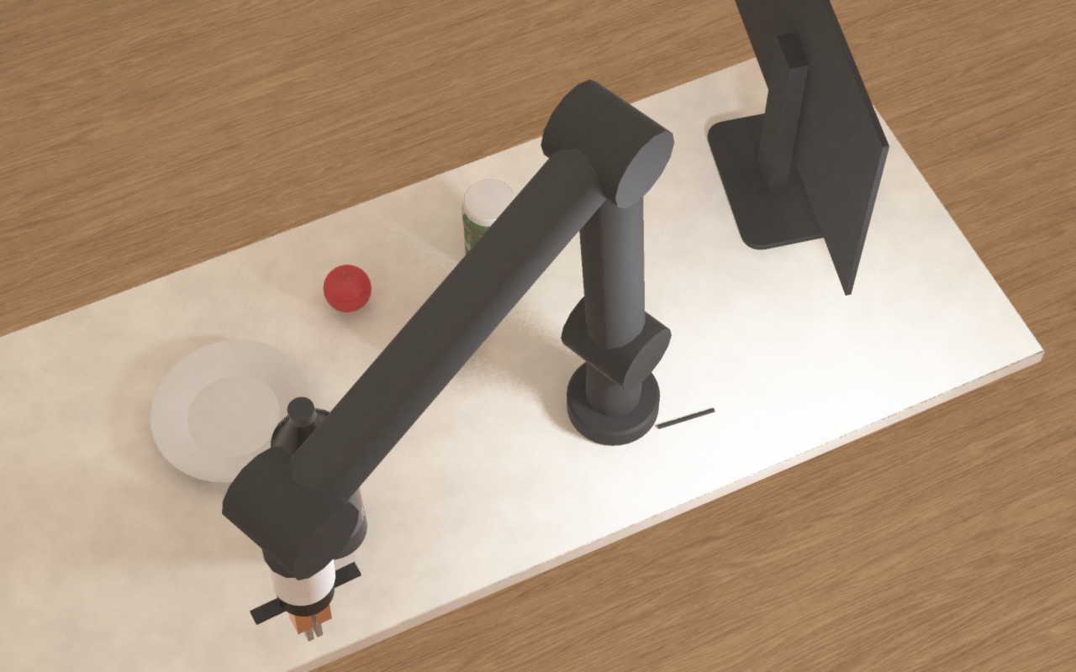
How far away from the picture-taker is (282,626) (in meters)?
2.173

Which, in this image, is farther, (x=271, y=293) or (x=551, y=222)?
(x=271, y=293)

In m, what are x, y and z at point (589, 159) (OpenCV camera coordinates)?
(0.051, -0.174, 1.766)

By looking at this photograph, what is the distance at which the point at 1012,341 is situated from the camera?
236.5cm

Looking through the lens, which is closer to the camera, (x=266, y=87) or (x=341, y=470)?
(x=341, y=470)

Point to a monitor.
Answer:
(803,138)

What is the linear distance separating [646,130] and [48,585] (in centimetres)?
98.0

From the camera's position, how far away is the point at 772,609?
3186 mm

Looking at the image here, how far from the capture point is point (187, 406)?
232.5 cm

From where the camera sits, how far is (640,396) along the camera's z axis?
2.289 metres

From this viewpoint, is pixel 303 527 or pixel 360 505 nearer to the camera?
pixel 303 527

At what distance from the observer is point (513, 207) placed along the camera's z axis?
1.776 metres

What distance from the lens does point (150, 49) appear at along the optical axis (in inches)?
152.01

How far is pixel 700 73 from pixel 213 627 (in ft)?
6.603

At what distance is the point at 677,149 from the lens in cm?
253.3

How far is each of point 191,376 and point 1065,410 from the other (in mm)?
1786

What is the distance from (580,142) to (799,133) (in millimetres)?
666

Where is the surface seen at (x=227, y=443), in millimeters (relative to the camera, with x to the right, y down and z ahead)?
(-398, 137, 2298)
